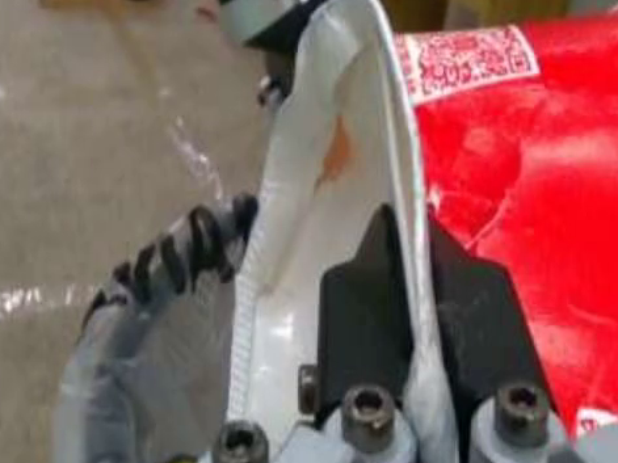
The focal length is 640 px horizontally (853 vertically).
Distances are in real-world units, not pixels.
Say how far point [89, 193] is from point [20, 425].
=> 39.1 centimetres
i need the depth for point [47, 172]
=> 102.0 centimetres
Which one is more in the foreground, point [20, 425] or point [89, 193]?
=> point [20, 425]
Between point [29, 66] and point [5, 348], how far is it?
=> 70.2 centimetres
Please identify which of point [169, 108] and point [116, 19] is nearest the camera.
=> point [169, 108]
